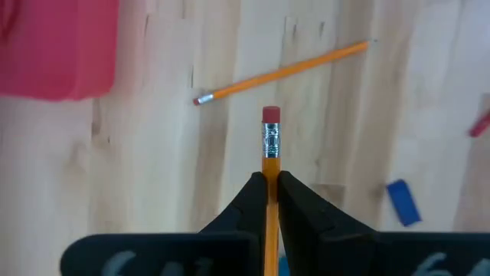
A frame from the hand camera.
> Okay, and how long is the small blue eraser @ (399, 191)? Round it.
Approximately 0.05 m.
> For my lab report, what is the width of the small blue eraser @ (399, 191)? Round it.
Approximately 0.02 m.
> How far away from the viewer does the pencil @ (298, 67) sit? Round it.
Approximately 0.24 m.
